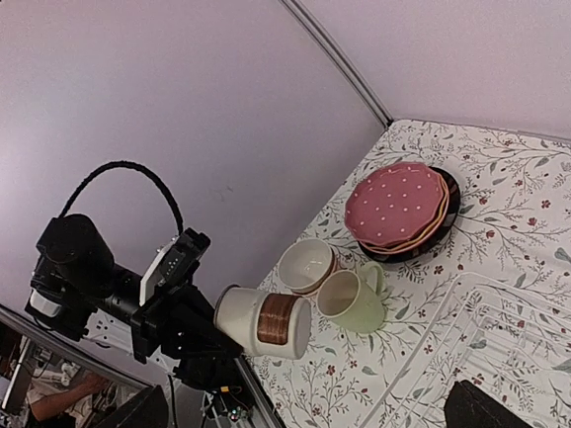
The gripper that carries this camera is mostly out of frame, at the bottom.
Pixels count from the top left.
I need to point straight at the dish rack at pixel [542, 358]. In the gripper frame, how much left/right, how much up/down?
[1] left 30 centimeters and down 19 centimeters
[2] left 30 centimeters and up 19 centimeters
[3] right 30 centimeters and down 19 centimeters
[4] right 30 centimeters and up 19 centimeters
3
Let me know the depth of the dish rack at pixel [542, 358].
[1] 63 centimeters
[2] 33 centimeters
2
